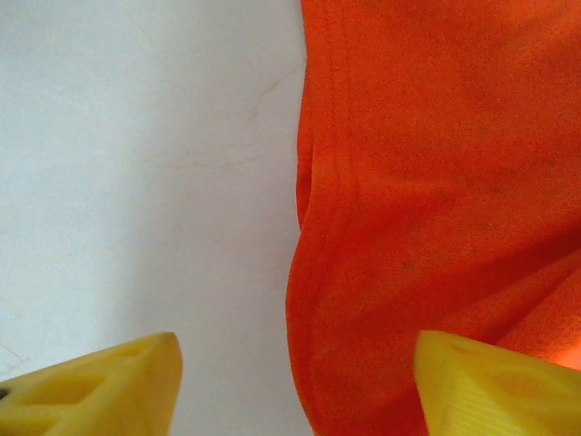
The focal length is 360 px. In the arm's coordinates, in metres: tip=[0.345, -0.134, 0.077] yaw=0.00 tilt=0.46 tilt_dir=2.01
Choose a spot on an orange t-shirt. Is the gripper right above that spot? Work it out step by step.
Orange t-shirt: pixel (438, 186)
Going straight down, the gripper lands at: (321, 302)
Error right in the image ~ 0.043 m
Error up in the image ~ 0.044 m
Image right, in the arm's axes = (cos(yaw), sin(yaw)) = (cos(0.00), sin(0.00)) = (1.000, 0.000)
Image up, in the arm's axes = (-sin(yaw), cos(yaw)) = (0.000, 1.000)
Move = error right * image right + error up * image up = 0.043 * (1.000, 0.000) + 0.044 * (0.000, 1.000) = (0.043, 0.044) m
New position = tip + move = (0.345, -0.134) + (0.043, 0.044) = (0.388, -0.090) m
Distance to move = sqrt(0.043**2 + 0.044**2) = 0.062 m
Lined up (within 0.02 m)? 0.062 >= 0.02, so no
